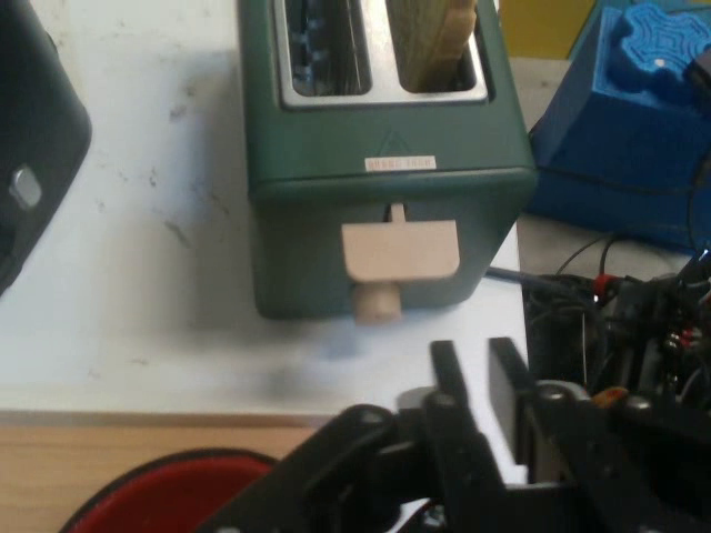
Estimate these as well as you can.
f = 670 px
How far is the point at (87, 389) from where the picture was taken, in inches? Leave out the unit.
15.3
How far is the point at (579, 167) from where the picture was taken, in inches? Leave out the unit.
38.9
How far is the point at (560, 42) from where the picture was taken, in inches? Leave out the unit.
47.3
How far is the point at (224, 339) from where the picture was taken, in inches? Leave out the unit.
16.1
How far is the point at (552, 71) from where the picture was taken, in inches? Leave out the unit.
49.3
